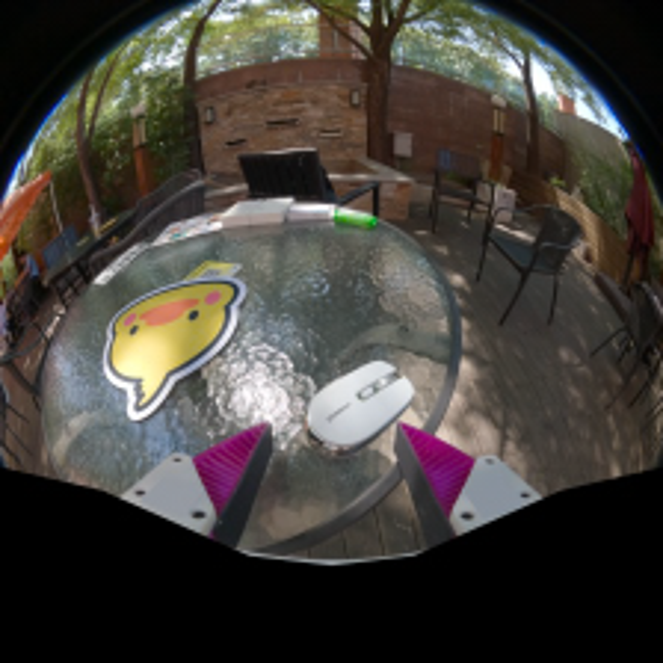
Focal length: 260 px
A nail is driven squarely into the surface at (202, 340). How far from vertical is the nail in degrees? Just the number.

0

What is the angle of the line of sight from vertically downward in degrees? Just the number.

46

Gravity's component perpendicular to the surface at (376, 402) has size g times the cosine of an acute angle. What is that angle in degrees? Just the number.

10

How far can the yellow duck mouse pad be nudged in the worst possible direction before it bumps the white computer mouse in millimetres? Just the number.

134

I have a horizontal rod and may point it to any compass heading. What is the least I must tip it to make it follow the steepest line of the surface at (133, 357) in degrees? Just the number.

0

